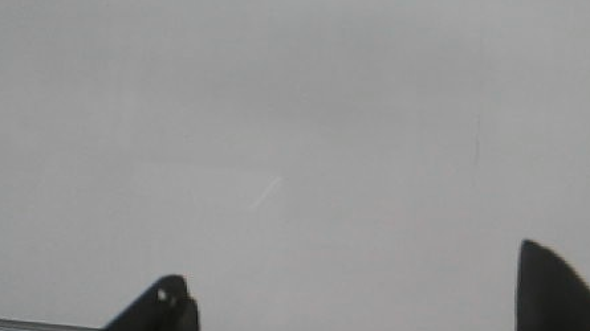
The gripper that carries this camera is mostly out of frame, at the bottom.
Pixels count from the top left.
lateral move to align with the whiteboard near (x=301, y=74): 29 millimetres left
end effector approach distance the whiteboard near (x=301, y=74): 233 millimetres
